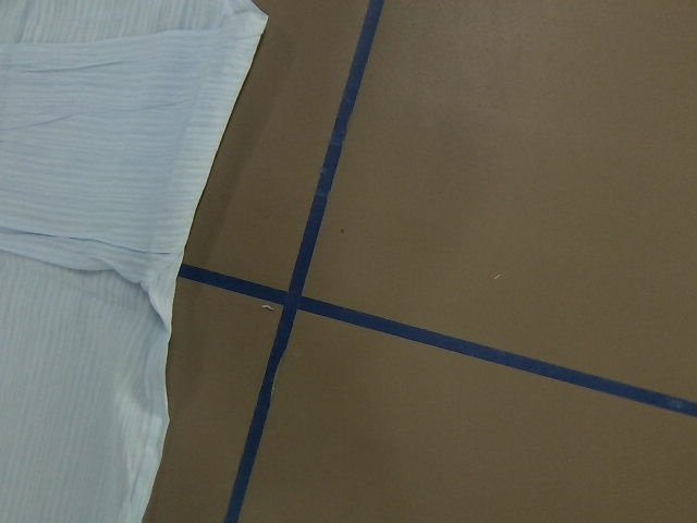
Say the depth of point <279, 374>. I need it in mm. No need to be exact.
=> 357 millimetres
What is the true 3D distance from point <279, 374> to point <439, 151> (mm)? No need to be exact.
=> 193 millimetres
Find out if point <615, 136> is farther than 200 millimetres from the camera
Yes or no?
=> yes
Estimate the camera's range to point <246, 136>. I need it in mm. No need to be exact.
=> 355 millimetres
